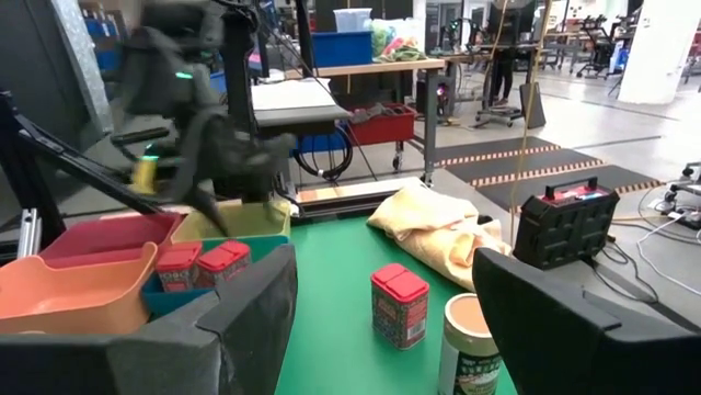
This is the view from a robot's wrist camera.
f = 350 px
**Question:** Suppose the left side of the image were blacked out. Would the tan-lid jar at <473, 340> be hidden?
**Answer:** No

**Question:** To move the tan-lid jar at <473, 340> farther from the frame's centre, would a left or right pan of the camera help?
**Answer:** Left

